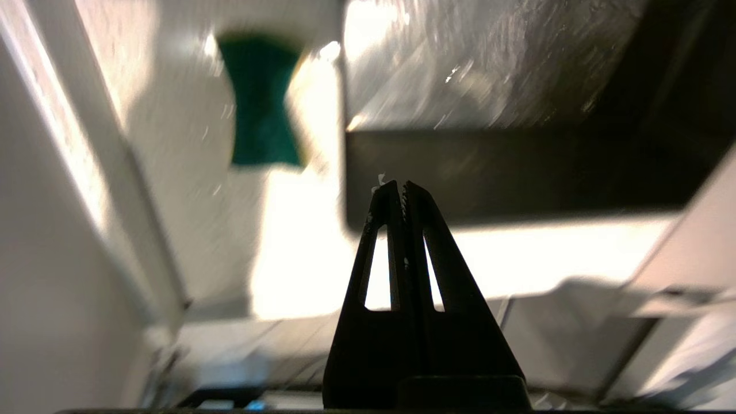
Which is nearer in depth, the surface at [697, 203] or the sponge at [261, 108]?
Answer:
sponge at [261, 108]
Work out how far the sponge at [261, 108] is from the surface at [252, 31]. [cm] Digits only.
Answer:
4.8
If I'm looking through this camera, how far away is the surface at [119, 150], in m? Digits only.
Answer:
0.251
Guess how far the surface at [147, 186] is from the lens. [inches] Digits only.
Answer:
11.1
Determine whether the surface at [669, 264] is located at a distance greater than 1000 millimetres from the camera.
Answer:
no
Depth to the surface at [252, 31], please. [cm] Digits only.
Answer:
23.0
